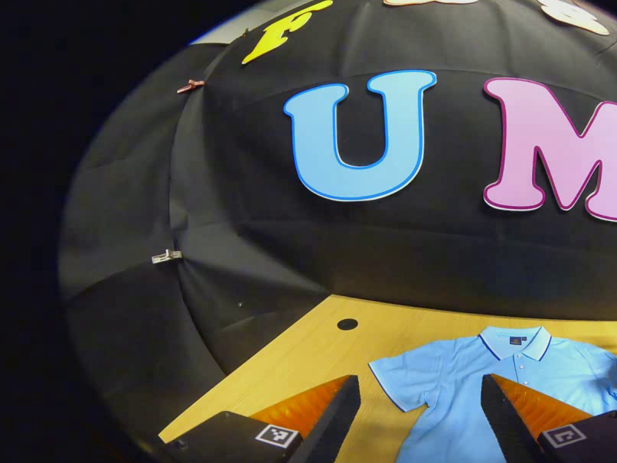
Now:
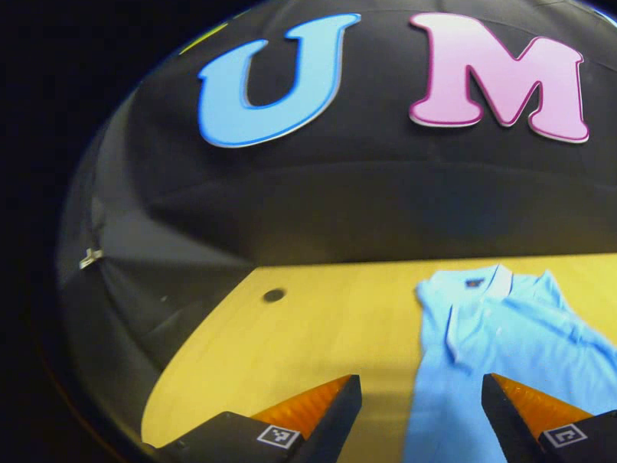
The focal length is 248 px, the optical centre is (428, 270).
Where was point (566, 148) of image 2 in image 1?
[616, 228]
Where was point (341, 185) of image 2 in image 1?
[420, 247]
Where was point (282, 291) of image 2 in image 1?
[354, 321]
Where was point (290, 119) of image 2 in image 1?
[381, 185]
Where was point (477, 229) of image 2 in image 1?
[528, 294]
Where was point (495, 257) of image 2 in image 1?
[540, 318]
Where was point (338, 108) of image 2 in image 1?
[422, 181]
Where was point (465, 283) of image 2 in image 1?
[510, 339]
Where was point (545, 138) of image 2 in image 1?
[598, 220]
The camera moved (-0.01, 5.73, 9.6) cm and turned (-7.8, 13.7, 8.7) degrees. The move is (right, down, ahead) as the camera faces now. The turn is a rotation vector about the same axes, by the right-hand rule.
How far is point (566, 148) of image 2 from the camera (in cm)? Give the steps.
In image 1: (616, 228)
Lens distortion: too large to triangulate
Depth ≈ 36.9 cm
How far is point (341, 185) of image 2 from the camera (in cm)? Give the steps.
In image 1: (420, 247)
Lens distortion: too large to triangulate
Depth ≈ 39.6 cm
